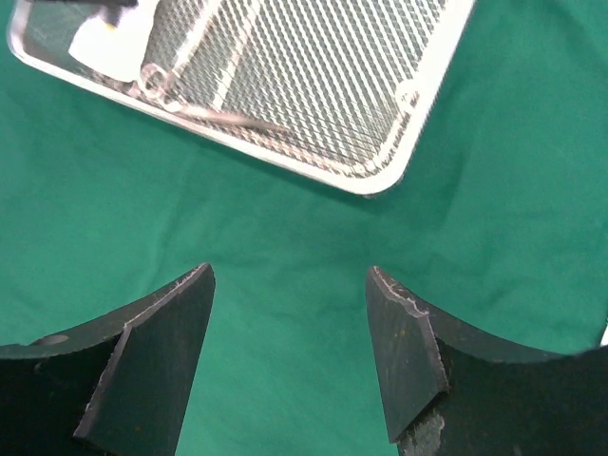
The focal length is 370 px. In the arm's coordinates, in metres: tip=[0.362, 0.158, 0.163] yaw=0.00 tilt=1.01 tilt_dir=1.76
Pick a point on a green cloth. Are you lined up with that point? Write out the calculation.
Green cloth: pixel (117, 199)
Where the gripper would land, going straight down: (351, 273)
Gap right in the picture ≈ -0.229 m
Gap up in the picture ≈ 0.067 m
Picture right, in the arm's axes = (cos(yaw), sin(yaw)) = (cos(0.00), sin(0.00)) = (1.000, 0.000)
Picture up, in the arm's axes = (-sin(yaw), cos(yaw)) = (0.000, 1.000)
Move = gap right · picture right + gap up · picture up = -0.229 · (1.000, 0.000) + 0.067 · (0.000, 1.000) = (-0.229, 0.067) m
Goal = tip + move = (0.362, 0.158) + (-0.229, 0.067) = (0.133, 0.225) m
Distance to move = √((-0.229)² + 0.067²) = 0.239 m
Lined up (within 0.02 m)? 0.239 ≥ 0.02, so no
